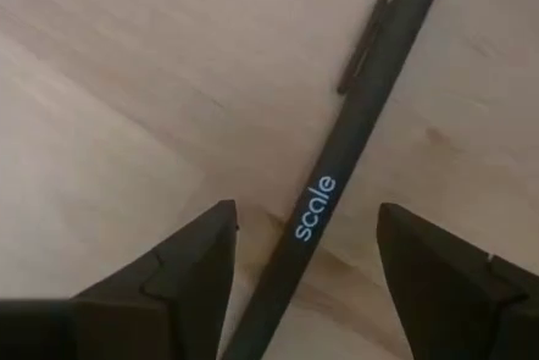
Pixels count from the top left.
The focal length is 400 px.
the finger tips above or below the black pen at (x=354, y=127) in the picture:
Below.
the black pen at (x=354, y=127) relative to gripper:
Right 1.2 centimeters, up 2.3 centimeters, forward 0.8 centimeters.
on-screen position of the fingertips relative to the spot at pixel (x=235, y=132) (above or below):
Below.
